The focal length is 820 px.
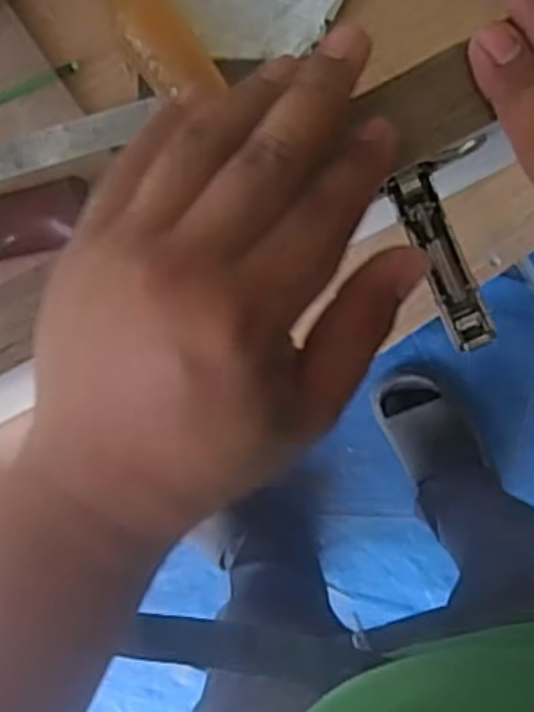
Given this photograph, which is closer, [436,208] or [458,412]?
[436,208]

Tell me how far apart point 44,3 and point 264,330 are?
508mm

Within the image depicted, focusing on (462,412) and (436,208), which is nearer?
(436,208)

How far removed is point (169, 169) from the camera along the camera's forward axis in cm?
24.5

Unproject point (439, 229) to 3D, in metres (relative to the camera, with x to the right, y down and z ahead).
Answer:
(0.063, -0.046, 0.295)

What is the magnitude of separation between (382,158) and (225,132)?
0.164ft

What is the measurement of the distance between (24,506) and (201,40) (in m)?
0.461

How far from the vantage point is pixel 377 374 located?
1.226 metres

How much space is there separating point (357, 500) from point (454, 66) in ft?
3.452

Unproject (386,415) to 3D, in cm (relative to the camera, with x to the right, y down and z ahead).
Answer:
(17.8, 8.8, 121.5)

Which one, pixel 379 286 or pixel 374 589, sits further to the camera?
pixel 374 589

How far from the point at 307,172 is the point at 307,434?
80mm

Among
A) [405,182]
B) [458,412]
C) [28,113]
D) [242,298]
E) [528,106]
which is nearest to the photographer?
[242,298]

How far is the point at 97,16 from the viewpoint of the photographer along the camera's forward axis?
2.028 ft

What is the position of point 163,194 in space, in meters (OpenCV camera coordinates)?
(-0.030, -0.048, 0.242)

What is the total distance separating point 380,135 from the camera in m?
0.259

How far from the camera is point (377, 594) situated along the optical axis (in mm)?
1260

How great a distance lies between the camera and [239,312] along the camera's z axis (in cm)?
22.1

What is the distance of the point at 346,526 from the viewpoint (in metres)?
1.266

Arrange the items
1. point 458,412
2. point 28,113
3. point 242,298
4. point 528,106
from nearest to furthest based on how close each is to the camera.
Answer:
point 242,298 < point 528,106 < point 28,113 < point 458,412

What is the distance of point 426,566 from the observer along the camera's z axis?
1.245m

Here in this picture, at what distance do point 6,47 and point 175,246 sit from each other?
0.484m

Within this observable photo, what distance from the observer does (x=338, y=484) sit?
4.140 ft
